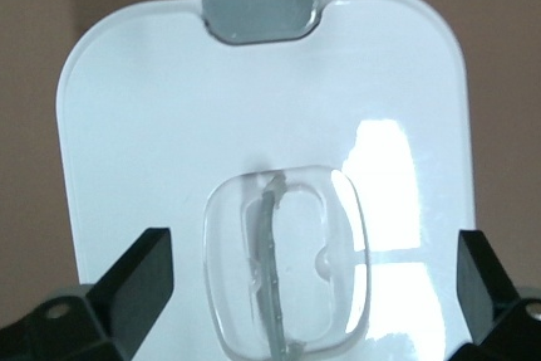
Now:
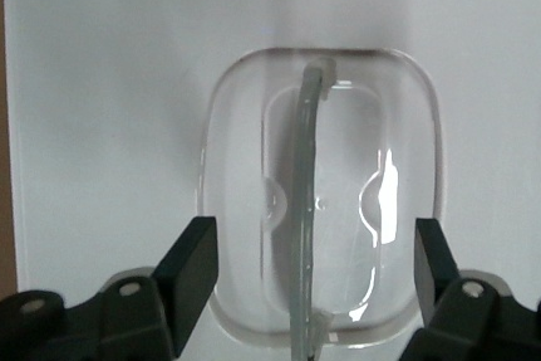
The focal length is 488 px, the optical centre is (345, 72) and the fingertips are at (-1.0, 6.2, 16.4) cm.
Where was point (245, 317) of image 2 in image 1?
[246, 352]
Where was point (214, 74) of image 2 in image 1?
[205, 196]
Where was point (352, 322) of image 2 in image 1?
[319, 345]
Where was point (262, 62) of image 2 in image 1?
[237, 183]
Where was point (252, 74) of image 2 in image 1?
[231, 192]
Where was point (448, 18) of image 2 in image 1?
[357, 138]
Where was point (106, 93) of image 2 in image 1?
[136, 222]
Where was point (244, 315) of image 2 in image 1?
[245, 350]
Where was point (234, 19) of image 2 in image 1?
[215, 159]
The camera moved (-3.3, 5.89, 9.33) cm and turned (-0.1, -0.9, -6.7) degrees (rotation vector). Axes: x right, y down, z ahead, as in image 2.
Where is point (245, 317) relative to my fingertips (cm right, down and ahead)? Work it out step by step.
Same point in image 1: (246, 352)
Lens distortion: small
Corrected for the turn = (246, 352) rotated by (0.1, 0.9, 6.7) degrees = (222, 337)
Shift in x = 222 − 245 = -23 px
Pixels from centre = 222 − 345 = -123 px
Depth = (focal length × move right − pixels from centre × move ahead) / shift = (488 × (-3.3) − (-123) × 9.33) / (-23) = (-1610.4 − (-1147.59)) / (-23) = -462.81 / (-23) = 20.1 cm
Right of the camera = (x − centre x) × depth / focal length = (245 − 345) × 20.1 / 488 = -4.1 cm
Down from the camera = (y − centre y) × depth / focal length = (317 − 72) × 20.1 / 488 = 10.1 cm
Offset = (right, down, depth) − fingertips = (-4.1, 10.1, 20.1) − (-1.0, 6.2, 16.4) = (-3.1, 3.9, 3.7) cm
Would the fingertips close on that exact spot? no
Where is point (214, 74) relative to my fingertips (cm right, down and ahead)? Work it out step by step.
Same point in image 1: (205, 196)
Lens distortion: small
Corrected for the turn = (205, 196) rotated by (0.1, 0.9, 6.7) degrees = (200, 178)
Shift in y = 178 − 74 = 104 px
Pixels from centre = 178 − 72 = 106 px
Depth = (focal length × move down − pixels from centre × move ahead) / shift = (488 × 5.89 − 106 × 9.33) / 104 = (2874.32 − 988.98) / 104 = 1885.34 / 104 = 18.1 cm
Right of the camera = (x − centre x) × depth / focal length = (214 − 345) × 18.1 / 488 = -4.9 cm
Down from the camera = (y − centre y) × depth / focal length = (74 − 72) × 18.1 / 488 = 0.1 cm
Offset = (right, down, depth) − fingertips = (-4.9, 0.1, 18.1) − (-1.0, 6.2, 16.4) = (-3.9, -6.1, 1.7) cm
Would the fingertips close on that exact spot? no
